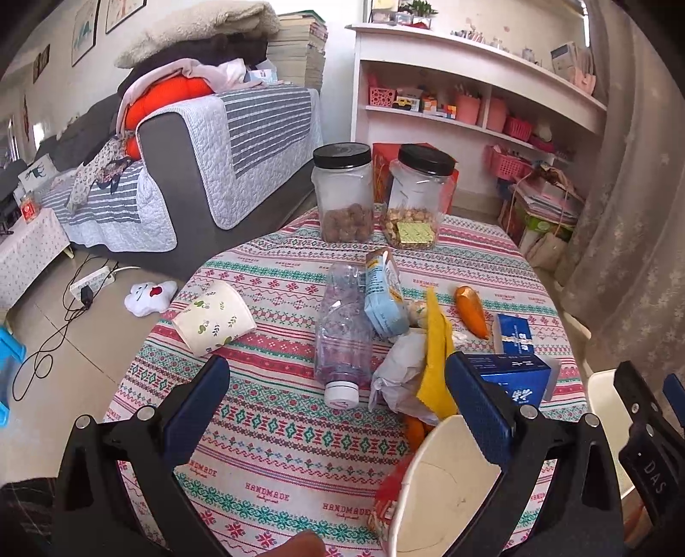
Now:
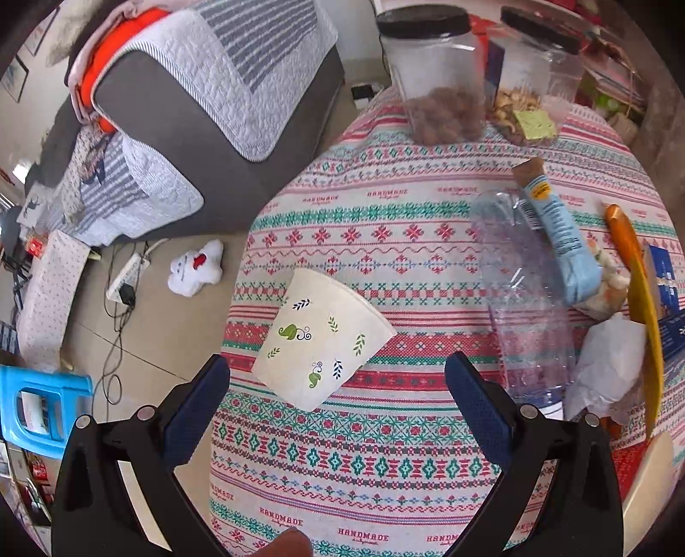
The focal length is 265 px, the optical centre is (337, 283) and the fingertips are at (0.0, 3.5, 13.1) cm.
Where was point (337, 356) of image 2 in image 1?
[218, 323]
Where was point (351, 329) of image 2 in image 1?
[230, 311]
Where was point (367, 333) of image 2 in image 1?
[238, 316]
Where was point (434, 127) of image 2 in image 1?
[337, 229]
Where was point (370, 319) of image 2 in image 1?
[241, 310]
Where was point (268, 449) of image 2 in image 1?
[159, 385]
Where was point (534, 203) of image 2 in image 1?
[366, 272]
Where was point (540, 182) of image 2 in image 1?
[373, 259]
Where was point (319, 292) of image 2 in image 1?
[221, 289]
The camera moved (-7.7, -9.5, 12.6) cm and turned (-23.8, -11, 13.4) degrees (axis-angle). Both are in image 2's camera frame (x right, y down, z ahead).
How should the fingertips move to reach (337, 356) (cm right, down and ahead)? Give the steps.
In image 1: (218, 323)
Lens distortion: small
Corrected for the turn = (218, 323) rotated by (23.8, 11, -13.4) degrees = (274, 232)
Disparity in y = 232 − 356 = -124 px
Pixels from centre = 232 − 283 = -51 px
Depth = (focal length × move down − pixels from centre × move ahead) / disparity = (265 × (-9.5) − (-51) × 12.6) / (-124) = (-2517.5 − (-642.6)) / (-124) = -1874.9 / (-124) = 15.1 cm
Right of the camera = (x − centre x) × depth / focal length = (337 − 337) × 15.1 / 265 = 0.0 cm
Down from the camera = (y − centre y) × depth / focal length = (356 − 283) × 15.1 / 265 = 4.2 cm
Offset = (right, down, depth) − fingertips = (0.0, 4.2, 15.1) − (0.0, 3.5, 13.1) = (0.0, 0.7, 2.0) cm
Between the fingers? no
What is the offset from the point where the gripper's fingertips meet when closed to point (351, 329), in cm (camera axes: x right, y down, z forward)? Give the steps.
In image 1: (230, 311)
Lens distortion: small
Corrected for the turn = (230, 311) rotated by (23.8, 11, -13.4) degrees = (280, 219)
Disparity in y = 219 − 329 = -110 px
Pixels from centre = 219 − 283 = -64 px
Depth = (focal length × move down − pixels from centre × move ahead) / disparity = (265 × (-9.5) − (-64) × 12.6) / (-110) = (-2517.5 − (-806.4)) / (-110) = -1711.1 / (-110) = 15.6 cm
Right of the camera = (x − centre x) × depth / focal length = (351 − 337) × 15.6 / 265 = 0.8 cm
Down from the camera = (y − centre y) × depth / focal length = (329 − 283) × 15.6 / 265 = 2.7 cm
Offset = (right, down, depth) − fingertips = (0.8, 2.7, 15.6) − (0.0, 3.5, 13.1) = (0.8, -0.8, 2.5) cm
Between the fingers? no
